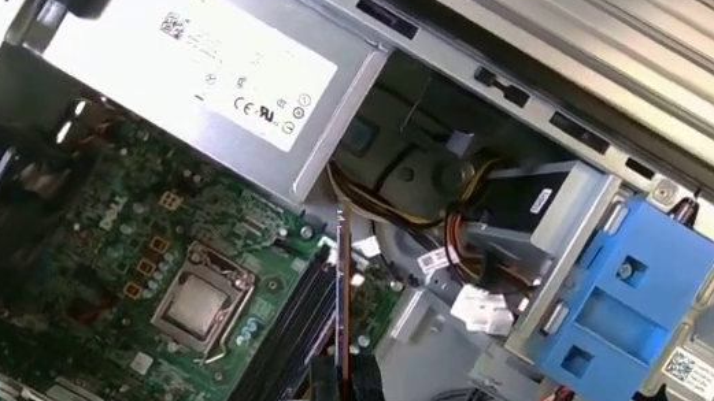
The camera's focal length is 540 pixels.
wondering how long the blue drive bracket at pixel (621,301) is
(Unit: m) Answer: about 0.080 m
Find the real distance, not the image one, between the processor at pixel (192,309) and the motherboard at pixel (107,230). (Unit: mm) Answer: about 81 mm
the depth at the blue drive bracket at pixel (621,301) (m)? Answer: about 0.220 m
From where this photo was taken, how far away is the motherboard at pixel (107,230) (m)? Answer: about 0.377 m
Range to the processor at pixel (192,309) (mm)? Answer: about 373 mm
